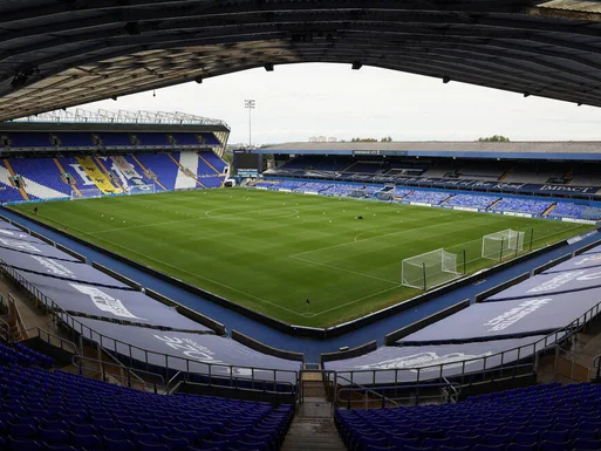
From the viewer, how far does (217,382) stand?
491 inches

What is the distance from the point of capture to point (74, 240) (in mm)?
34368

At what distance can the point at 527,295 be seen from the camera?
20458 millimetres

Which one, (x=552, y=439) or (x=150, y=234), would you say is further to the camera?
(x=150, y=234)

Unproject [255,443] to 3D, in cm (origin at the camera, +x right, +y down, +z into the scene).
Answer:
(-61, 296, 622)

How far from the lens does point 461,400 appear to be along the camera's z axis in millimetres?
11648

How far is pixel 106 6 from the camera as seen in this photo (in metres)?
7.70

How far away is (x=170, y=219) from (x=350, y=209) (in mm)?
20058

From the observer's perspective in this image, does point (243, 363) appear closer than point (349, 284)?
Yes

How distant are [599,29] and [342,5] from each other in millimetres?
4990

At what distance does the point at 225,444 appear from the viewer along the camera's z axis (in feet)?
19.7

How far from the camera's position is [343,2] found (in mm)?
8931

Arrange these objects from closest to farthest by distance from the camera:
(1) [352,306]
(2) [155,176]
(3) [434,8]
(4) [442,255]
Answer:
(3) [434,8] → (1) [352,306] → (4) [442,255] → (2) [155,176]

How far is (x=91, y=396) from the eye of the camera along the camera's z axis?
830 cm

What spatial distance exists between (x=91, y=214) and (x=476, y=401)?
43694mm

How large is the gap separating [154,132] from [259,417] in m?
75.8

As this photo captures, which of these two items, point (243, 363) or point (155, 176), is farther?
point (155, 176)

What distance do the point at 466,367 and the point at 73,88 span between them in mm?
18260

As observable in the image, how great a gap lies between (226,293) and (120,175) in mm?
52281

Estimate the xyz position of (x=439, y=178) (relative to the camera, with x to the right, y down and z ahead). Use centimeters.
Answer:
(1996, -672, 6658)

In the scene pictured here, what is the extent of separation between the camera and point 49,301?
54.3 ft

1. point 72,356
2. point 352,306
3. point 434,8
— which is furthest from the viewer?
point 352,306

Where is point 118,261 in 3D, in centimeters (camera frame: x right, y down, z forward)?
(-1170, 234, 2905)
